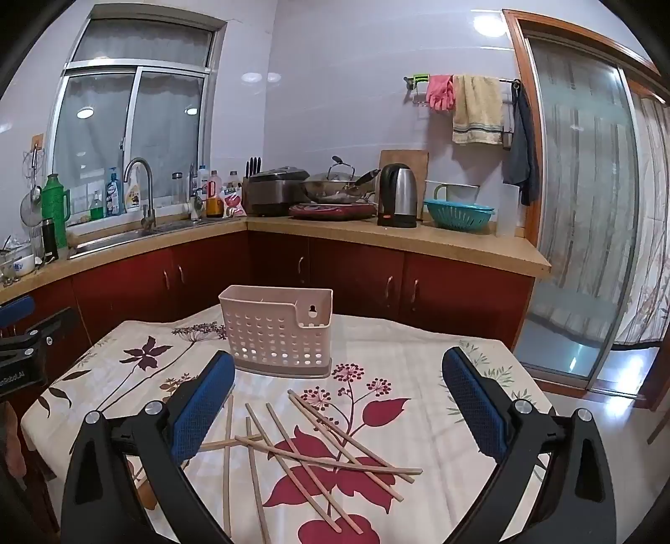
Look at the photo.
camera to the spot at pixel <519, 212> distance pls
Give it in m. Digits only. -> 0.895
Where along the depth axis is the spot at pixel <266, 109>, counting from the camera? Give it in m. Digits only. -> 1.550
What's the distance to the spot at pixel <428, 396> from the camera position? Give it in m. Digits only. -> 0.378
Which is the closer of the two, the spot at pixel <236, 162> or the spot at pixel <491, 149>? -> spot at pixel <491, 149>
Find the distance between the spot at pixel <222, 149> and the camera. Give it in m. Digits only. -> 1.396
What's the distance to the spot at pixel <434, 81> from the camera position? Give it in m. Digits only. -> 0.842
